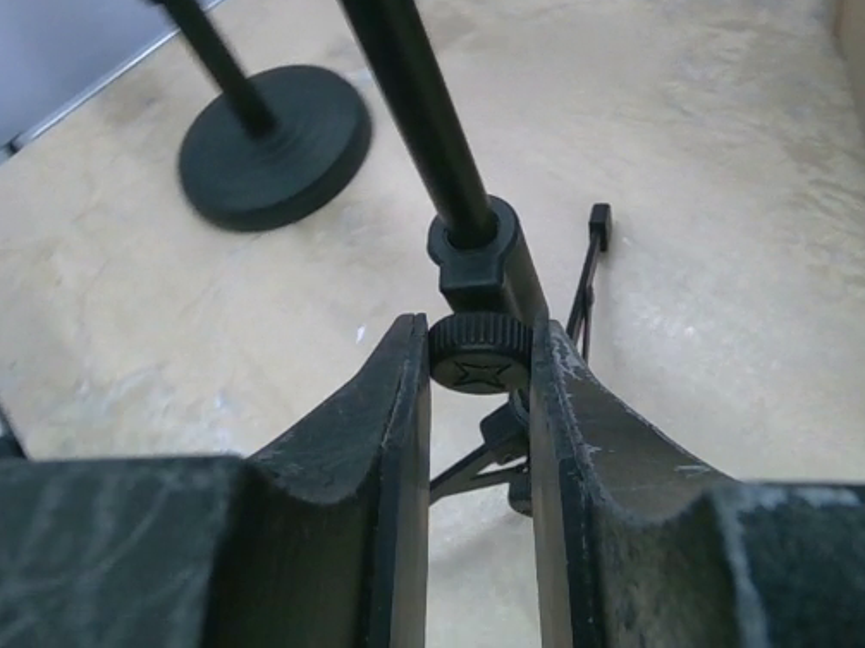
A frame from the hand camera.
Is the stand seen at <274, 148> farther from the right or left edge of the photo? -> Right.
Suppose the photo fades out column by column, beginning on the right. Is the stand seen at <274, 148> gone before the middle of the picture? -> No.
